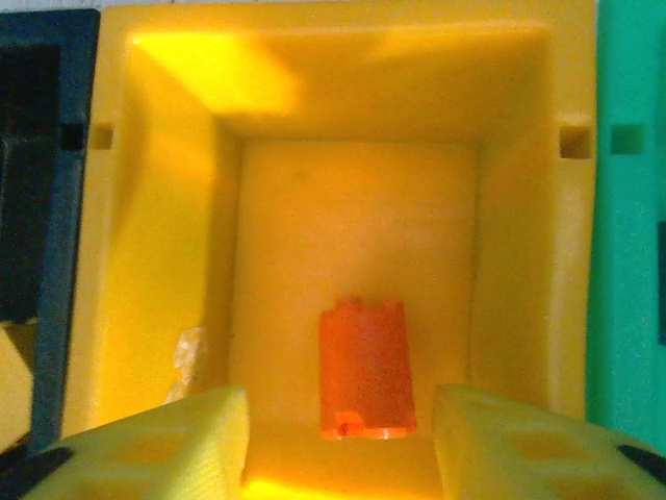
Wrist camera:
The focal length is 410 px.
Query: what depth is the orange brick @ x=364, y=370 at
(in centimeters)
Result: About 14.1 cm.
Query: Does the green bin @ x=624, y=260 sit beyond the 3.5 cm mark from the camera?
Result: Yes.
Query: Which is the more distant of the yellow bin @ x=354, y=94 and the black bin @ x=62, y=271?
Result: The yellow bin.
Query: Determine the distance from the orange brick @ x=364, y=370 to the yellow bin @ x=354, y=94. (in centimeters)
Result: About 9.1 cm.
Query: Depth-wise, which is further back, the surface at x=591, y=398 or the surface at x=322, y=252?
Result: The surface at x=322, y=252.
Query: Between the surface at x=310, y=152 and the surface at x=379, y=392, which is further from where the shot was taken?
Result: The surface at x=310, y=152.
